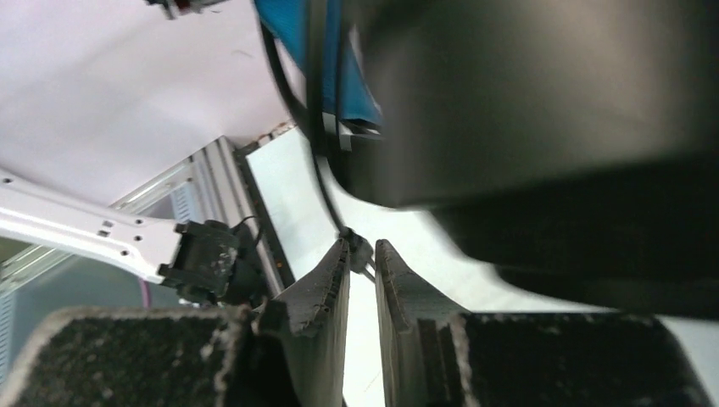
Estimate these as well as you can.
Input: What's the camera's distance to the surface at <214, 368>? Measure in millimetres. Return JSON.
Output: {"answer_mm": 31}
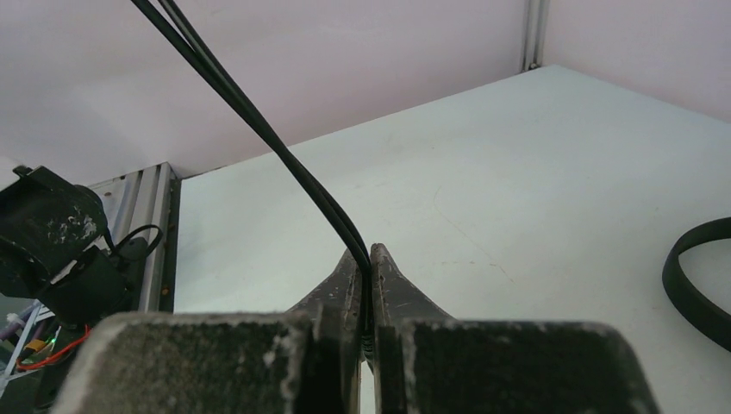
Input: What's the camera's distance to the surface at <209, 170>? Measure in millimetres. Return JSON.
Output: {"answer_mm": 666}
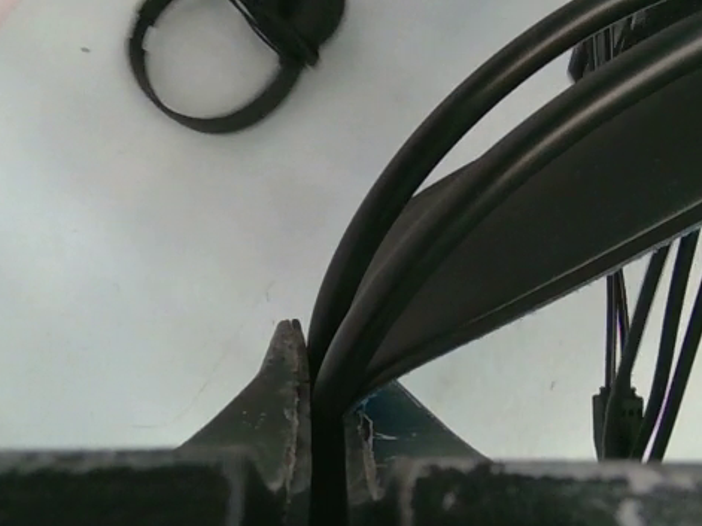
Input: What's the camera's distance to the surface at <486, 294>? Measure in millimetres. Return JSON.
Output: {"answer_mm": 93}
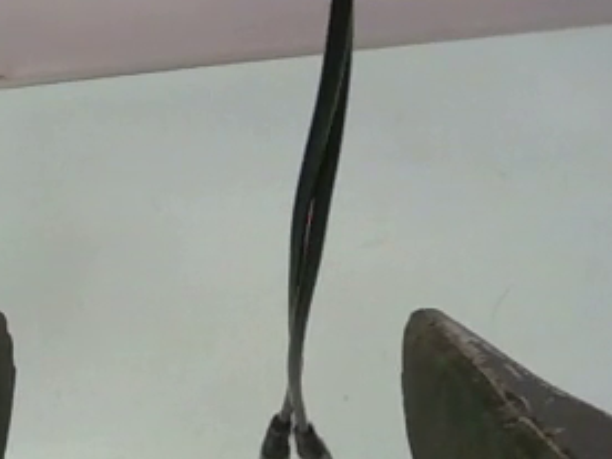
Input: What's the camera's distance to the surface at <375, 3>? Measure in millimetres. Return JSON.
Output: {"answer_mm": 745}
